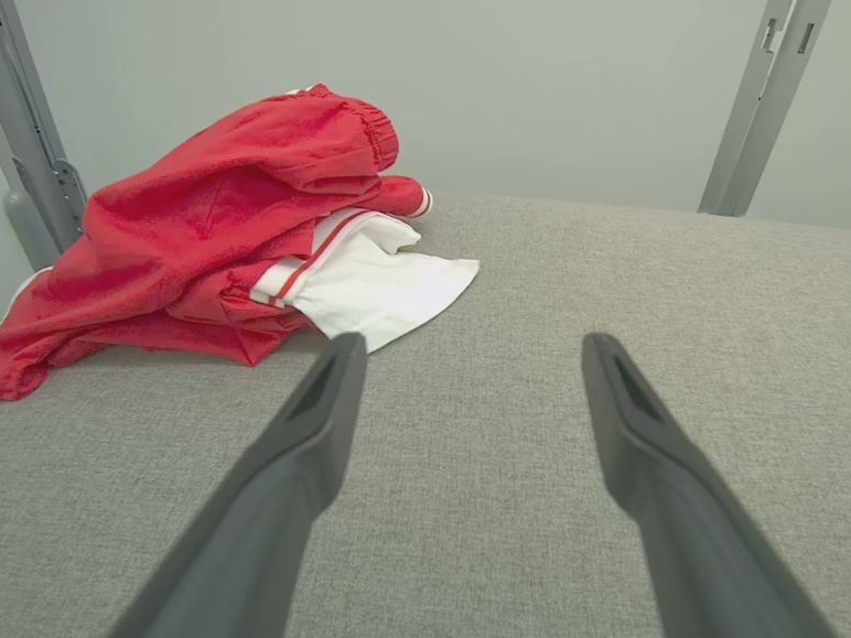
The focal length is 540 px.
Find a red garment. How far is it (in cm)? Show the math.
Position in the image: (195, 223)
Edges: (132, 176), (239, 361)
Size in the image = √((239 − 132)² + (361 − 176)²) = 214 px
Actual size ≈ 10.7 cm
Depth = focal length × actual size / size in the image = 540 × 10.7 / 214 = 27.0 cm
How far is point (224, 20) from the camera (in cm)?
69.3
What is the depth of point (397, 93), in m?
0.735
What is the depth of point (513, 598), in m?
0.208
